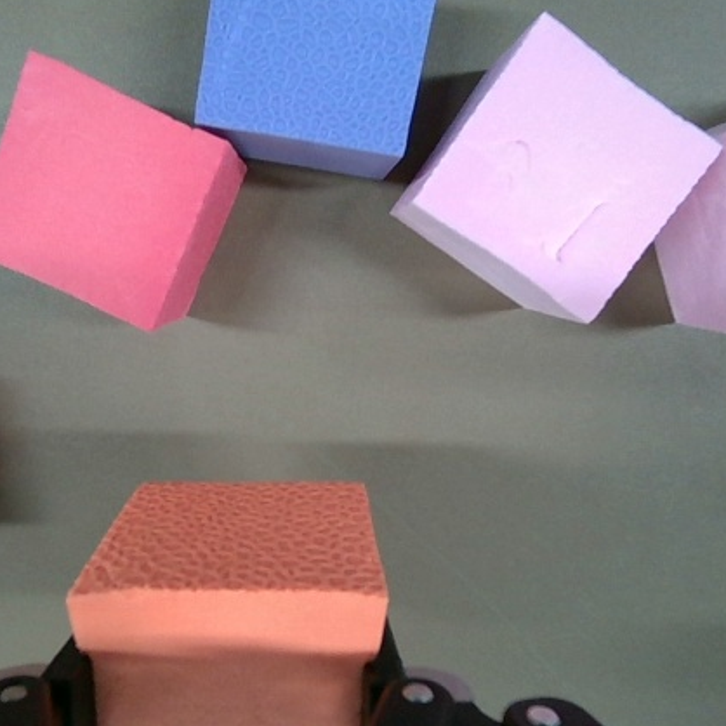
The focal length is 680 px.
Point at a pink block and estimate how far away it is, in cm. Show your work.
Location: (110, 195)
Endpoints: (60, 289), (143, 104)
Size in the image = √((143 − 60)² + (289 − 104)²) = 203 px
Actual size ≈ 5.8 cm
Depth = focal length × actual size / size in the image = 680 × 5.8 / 203 = 19.4 cm
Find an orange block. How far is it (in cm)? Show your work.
Location: (226, 607)
Endpoints: (80, 646), (377, 646)
Size in the image = 377 − 80 = 297 px
Actual size ≈ 5.8 cm
Depth = focal length × actual size / size in the image = 680 × 5.8 / 297 = 13.3 cm
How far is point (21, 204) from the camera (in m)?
0.195
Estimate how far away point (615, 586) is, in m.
0.273
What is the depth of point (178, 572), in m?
0.134
